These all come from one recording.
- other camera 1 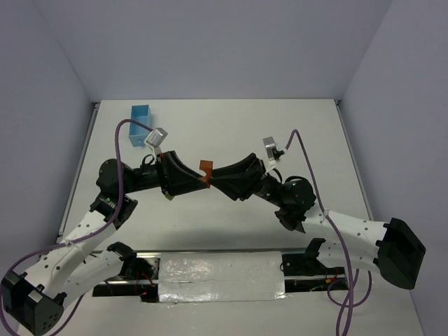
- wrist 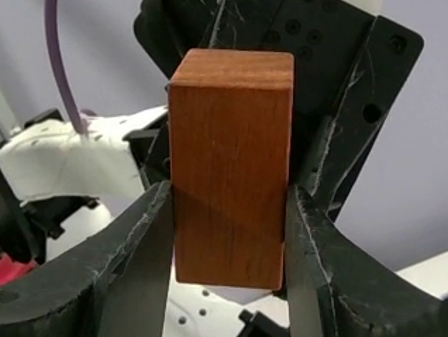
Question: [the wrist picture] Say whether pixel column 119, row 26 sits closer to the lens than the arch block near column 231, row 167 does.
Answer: no

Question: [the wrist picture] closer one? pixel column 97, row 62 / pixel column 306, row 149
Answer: pixel column 306, row 149

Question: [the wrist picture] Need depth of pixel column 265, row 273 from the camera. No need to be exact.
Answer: 6 in

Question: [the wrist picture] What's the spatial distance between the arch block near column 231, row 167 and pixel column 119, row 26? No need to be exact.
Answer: 26 in

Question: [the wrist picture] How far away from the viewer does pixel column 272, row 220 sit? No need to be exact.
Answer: 6 in

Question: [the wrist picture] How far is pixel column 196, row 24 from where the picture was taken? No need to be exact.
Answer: 12 in

